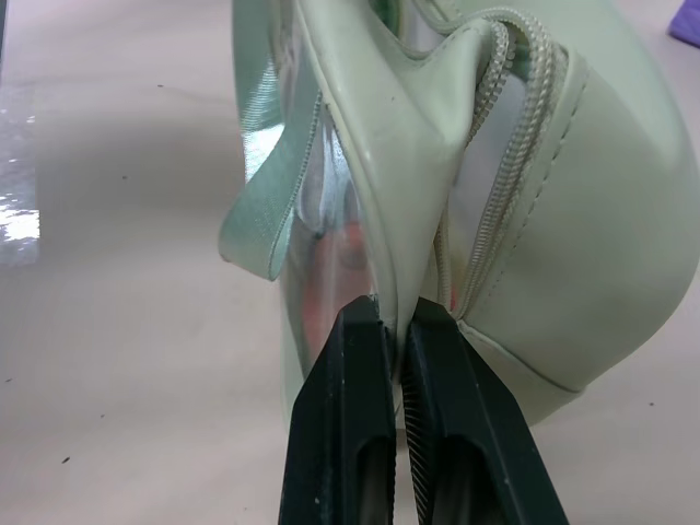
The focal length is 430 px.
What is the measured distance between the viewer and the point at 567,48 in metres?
0.069

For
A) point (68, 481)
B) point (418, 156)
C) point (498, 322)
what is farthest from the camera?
point (68, 481)

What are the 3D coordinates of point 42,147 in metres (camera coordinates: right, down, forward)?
(-0.204, -0.077, 0.287)

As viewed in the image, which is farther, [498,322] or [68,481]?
[68,481]

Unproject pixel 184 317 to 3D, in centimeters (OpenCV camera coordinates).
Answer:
(-8.0, 2.8, 21.6)

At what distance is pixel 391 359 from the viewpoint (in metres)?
0.078

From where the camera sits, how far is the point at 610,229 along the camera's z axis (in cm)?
7.8

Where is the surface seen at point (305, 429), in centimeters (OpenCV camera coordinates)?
(-0.6, 2.4, 6.3)

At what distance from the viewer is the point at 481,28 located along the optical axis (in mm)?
75

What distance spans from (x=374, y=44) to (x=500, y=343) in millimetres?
71

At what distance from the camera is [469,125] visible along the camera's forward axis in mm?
73

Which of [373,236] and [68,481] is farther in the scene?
[68,481]

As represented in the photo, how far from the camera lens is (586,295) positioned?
0.281 ft

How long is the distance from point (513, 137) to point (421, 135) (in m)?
0.017

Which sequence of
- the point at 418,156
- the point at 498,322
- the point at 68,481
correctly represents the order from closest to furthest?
the point at 418,156
the point at 498,322
the point at 68,481

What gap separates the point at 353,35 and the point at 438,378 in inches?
2.40

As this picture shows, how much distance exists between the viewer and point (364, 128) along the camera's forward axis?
0.071 metres

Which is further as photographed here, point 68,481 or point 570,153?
point 68,481

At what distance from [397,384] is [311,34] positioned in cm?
6.6

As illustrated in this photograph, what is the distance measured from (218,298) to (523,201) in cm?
17.6

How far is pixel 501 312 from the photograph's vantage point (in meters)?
0.096

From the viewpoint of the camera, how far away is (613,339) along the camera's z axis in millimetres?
92
